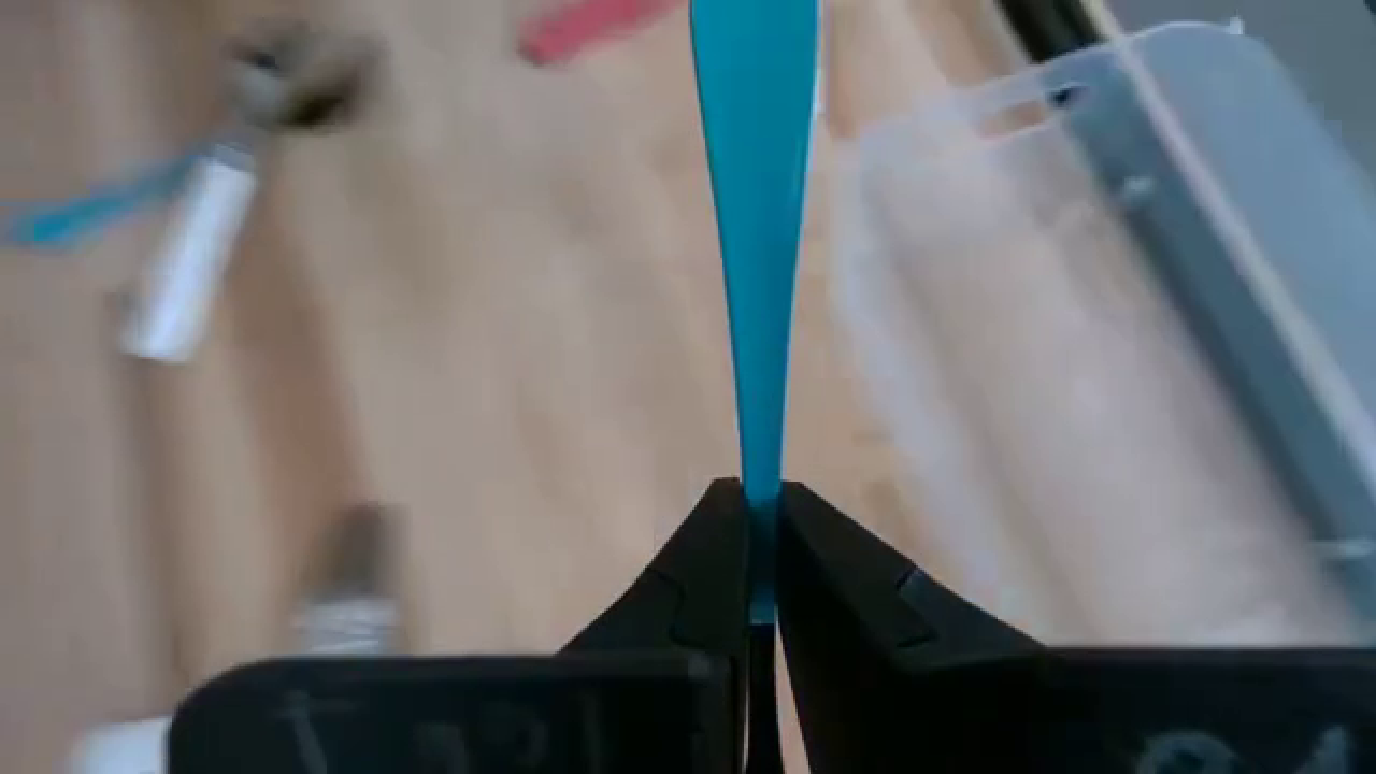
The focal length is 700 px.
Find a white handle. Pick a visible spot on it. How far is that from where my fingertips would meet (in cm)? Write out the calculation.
Where the fingertips would meet: at (768, 505), depth ≈ 10.9 cm
White handle: at (164, 330), depth ≈ 27.5 cm
Forward = object depth − fingertip depth = 27.5 − 10.9 = 16.6 cm
Right of the fingertips ≈ -22.5 cm
Down from the fingertips ≈ -4.1 cm
Total distance = √(forward² + right² + down²) = √(16.6² + (-22.5)² + (-4.1)²) = 28.3 cm
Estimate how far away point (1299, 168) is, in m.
0.210
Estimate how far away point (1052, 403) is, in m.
0.257
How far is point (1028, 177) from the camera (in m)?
0.278
